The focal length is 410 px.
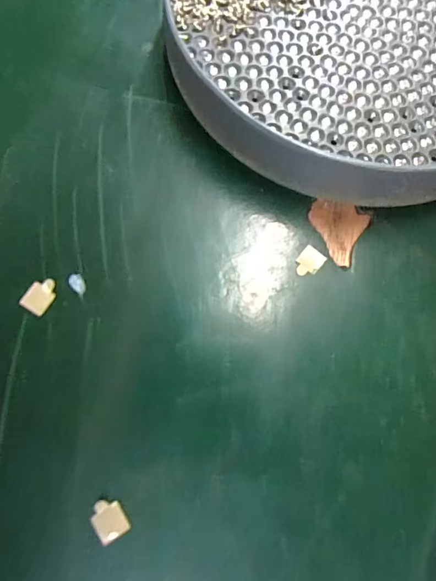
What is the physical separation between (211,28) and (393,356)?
10.3 cm

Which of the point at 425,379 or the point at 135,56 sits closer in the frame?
the point at 425,379

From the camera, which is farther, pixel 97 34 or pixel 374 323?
pixel 97 34

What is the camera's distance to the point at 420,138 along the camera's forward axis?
11.0 centimetres

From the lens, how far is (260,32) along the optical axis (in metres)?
0.12

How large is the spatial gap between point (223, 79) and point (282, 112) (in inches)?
0.74

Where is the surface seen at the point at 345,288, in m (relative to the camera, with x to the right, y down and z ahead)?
(0.033, 0.000, 0.105)

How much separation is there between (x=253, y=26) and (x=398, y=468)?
123 mm

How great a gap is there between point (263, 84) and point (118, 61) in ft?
0.14

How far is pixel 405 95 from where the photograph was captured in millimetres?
114

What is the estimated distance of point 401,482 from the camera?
0.299ft

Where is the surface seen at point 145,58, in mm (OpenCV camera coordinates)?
(-22, -69, 121)

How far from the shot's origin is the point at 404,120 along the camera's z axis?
0.11 meters

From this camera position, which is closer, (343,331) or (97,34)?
(343,331)

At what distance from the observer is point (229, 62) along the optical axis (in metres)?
0.11

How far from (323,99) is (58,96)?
0.244 feet

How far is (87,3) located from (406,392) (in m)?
0.14

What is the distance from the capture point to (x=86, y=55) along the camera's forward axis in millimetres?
121

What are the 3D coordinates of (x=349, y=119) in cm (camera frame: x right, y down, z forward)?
(3.6, -4.7, 11.1)

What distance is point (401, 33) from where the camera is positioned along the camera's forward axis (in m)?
0.12

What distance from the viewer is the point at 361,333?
10.2 cm
